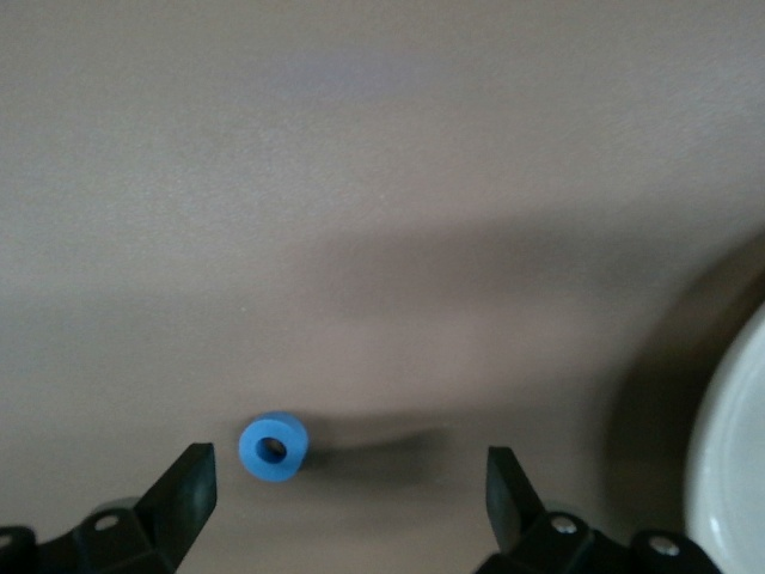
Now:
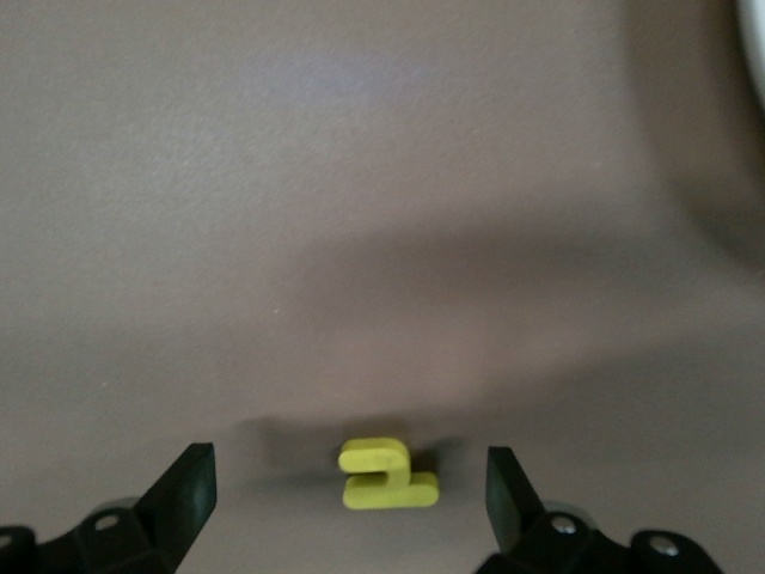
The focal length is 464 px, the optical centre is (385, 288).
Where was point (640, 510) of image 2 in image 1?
out of view
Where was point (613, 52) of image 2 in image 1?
[596, 488]
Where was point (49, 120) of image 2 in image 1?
[134, 468]
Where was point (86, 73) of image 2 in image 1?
[169, 440]
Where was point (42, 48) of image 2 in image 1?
[136, 417]
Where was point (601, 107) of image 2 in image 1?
hidden
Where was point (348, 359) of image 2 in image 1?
out of view
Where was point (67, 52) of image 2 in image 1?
[156, 422]
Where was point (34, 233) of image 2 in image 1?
hidden
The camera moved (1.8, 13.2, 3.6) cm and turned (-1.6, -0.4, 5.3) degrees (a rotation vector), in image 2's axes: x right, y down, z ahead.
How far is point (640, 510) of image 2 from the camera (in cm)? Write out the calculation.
In image 1: out of view, so can't triangulate
Estimated depth: about 16.4 cm
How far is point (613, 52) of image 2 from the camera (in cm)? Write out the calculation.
In image 1: (596, 488)
Lens distortion: small
Without the rotation = (596, 488) rotated by (1.6, 0.4, -5.3) degrees = (614, 453)
Parallax in y = 453 - 52 = 401 px
Pixels from centre = 453 - 288 = 165 px
Depth = (focal length * move down - pixels from centre * move ahead) / parallax = (464 * 13.2 - 165 * 3.6) / 401 = (6124.8 - 594) / 401 = 5530.8 / 401 = 13.8 cm
